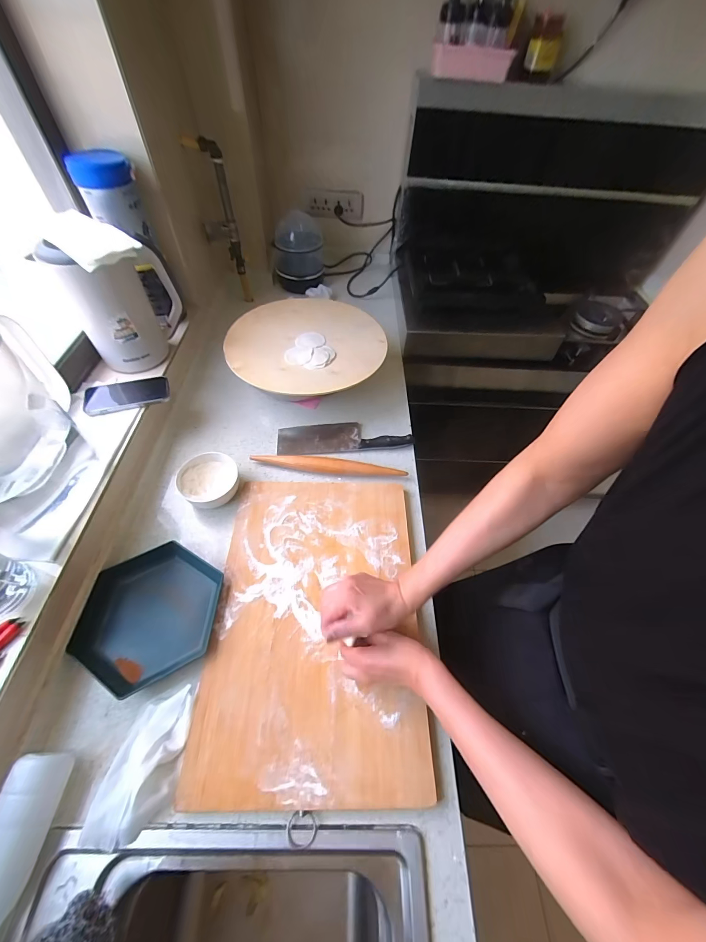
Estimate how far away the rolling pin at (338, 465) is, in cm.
69.9
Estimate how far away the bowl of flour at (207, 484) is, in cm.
65.8
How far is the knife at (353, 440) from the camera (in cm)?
76.0
